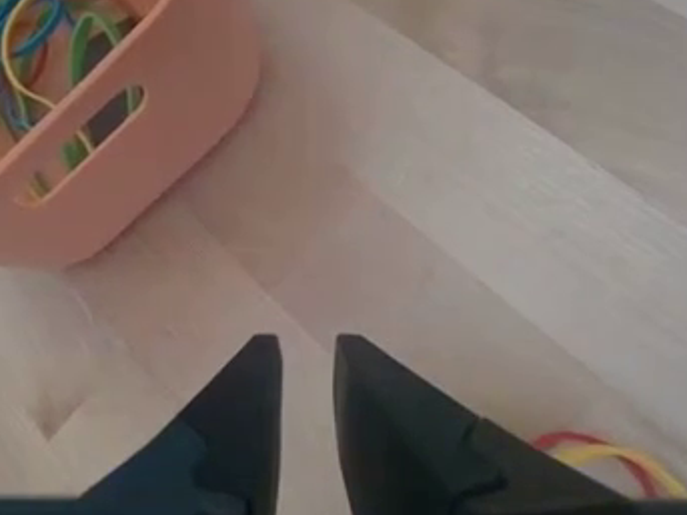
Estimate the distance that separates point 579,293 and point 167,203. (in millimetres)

About 137 millimeters.

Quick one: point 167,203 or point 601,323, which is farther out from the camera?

Point 167,203.

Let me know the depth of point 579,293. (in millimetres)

About 189 millimeters.

